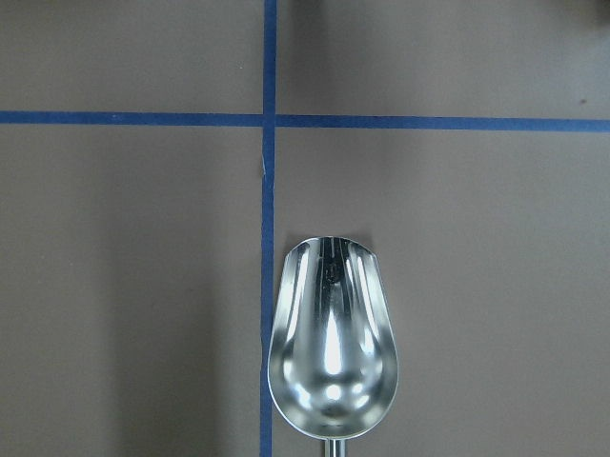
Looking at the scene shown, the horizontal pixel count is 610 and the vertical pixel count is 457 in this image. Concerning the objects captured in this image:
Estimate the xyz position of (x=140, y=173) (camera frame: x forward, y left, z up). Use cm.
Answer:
(35.2, 13.2, 4.3)

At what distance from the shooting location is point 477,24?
35.6cm

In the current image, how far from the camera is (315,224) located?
358mm

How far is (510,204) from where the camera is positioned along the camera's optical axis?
36.2 cm

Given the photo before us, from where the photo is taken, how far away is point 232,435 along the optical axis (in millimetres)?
362

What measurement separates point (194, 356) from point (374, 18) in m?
0.309

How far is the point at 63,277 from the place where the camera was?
353 mm

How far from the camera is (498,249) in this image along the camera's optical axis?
363 millimetres

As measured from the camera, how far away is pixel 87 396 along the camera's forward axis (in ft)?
1.172

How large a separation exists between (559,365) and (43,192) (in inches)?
17.50

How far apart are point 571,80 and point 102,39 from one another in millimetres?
379

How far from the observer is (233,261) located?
357mm

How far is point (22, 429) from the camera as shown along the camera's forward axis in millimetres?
357

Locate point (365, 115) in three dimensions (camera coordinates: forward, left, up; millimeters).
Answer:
(356, -48, 90)

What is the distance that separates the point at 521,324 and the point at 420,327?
8.5cm

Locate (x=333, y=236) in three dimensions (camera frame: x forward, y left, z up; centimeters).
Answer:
(35.8, -2.2, -0.8)

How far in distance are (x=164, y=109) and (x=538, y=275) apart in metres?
0.334

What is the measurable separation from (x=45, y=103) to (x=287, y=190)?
0.203 metres
